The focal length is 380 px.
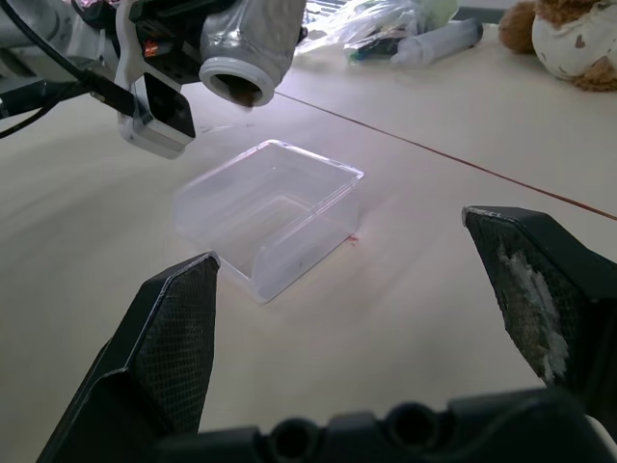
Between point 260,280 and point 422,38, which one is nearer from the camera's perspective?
point 260,280

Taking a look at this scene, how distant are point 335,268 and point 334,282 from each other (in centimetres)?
1.1

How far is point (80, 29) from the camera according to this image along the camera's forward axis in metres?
0.249

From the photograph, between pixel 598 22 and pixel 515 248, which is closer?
pixel 515 248

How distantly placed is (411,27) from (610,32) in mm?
287

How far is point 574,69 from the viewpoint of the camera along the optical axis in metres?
0.364

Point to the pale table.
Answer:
[434, 241]

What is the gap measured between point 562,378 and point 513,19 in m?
0.488

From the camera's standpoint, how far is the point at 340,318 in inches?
7.95

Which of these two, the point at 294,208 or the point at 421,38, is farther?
the point at 421,38

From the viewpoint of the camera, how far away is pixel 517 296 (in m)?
0.076

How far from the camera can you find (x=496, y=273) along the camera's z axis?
85 mm

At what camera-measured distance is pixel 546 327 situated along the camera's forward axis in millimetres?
67

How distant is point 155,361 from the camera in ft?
0.211

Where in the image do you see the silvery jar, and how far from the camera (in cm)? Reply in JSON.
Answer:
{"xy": [254, 43], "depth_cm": 19.8}

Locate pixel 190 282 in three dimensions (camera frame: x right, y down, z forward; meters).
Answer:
(-0.025, 0.012, 0.083)

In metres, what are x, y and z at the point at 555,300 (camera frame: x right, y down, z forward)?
(0.043, 0.012, 0.064)

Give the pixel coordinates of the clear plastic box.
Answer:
(265, 217)

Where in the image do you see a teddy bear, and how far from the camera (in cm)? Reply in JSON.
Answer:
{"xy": [573, 39], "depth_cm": 34.5}

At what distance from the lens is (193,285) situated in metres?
0.085

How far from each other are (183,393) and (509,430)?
5.4cm
